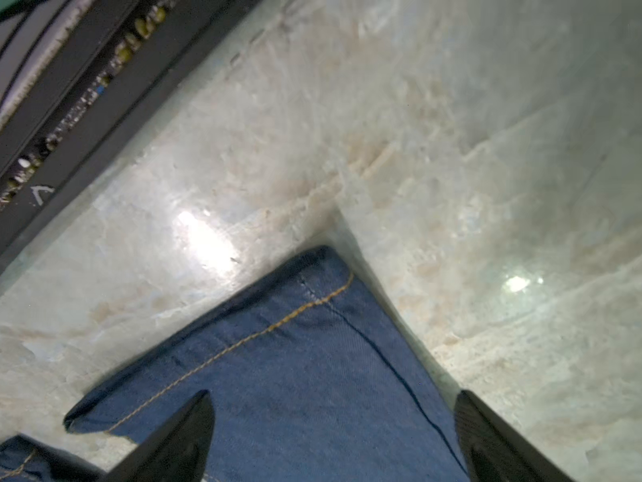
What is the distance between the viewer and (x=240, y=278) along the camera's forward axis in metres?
0.11

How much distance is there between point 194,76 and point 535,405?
19.7cm

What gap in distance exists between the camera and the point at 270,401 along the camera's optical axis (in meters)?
0.14

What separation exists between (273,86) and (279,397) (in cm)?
13.1

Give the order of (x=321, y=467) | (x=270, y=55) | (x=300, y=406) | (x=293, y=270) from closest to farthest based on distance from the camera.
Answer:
(x=270, y=55) → (x=293, y=270) → (x=300, y=406) → (x=321, y=467)

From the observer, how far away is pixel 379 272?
0.334ft

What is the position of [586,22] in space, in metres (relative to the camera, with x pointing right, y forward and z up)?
(0.067, 0.065, 0.051)

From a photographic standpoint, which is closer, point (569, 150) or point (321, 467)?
point (569, 150)

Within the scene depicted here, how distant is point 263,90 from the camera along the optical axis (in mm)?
78

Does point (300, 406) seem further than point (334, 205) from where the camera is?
Yes

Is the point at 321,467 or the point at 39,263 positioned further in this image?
the point at 321,467

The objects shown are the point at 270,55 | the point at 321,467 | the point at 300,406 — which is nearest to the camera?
the point at 270,55

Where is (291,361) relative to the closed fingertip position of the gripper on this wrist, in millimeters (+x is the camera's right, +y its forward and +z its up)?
(-19, 32, -1)

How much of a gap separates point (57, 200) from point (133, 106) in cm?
4.6

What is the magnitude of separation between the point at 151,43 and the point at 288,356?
0.378 feet

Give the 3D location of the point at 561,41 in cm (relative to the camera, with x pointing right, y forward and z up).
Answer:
(6.2, 6.7, 4.8)

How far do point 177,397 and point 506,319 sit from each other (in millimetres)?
162

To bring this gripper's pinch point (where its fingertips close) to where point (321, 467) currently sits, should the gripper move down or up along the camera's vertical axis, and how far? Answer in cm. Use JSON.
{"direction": "down", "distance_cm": 8.0}

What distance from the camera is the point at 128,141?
0.09m

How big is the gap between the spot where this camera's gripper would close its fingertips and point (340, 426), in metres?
0.07

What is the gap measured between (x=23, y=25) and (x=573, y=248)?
6.94 inches

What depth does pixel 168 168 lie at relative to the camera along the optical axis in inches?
3.55

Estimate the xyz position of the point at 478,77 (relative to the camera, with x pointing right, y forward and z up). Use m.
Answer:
(0.043, 0.072, 0.042)

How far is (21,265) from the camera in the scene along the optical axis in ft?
0.37

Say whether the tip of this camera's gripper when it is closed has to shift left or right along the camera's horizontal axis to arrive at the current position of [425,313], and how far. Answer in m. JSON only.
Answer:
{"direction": "right", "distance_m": 0.039}

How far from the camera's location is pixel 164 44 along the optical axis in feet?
0.25

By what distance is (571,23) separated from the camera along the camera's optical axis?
65 millimetres
